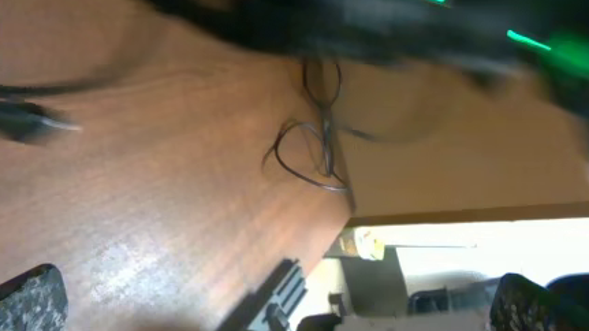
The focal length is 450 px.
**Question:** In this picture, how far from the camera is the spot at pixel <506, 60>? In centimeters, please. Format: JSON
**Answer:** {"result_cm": 21}

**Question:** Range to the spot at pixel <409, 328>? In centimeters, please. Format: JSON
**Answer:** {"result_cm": 44}

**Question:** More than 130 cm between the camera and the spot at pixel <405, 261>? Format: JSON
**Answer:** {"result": true}

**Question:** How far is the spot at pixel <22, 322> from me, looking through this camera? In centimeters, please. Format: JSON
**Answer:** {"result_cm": 8}

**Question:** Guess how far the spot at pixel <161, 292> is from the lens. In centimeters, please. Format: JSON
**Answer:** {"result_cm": 49}

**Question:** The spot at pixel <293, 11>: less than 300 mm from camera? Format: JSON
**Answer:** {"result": true}

